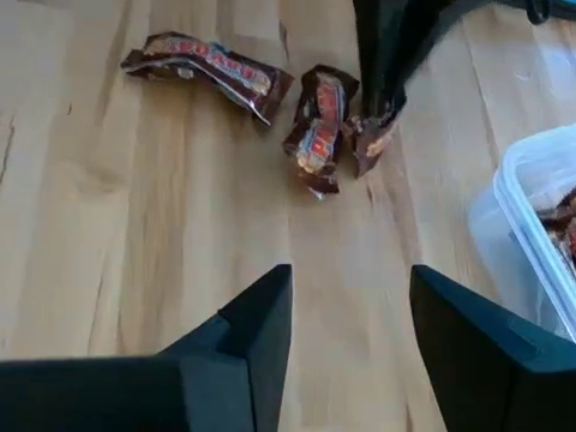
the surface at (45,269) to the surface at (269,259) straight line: 11.1cm
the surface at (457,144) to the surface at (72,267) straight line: 26.5cm
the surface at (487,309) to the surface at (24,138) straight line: 24.3cm
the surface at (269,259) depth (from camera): 22.5cm
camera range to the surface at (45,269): 20.1cm
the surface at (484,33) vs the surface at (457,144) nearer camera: The surface at (457,144)
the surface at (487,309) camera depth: 7.3cm
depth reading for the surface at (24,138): 22.3cm
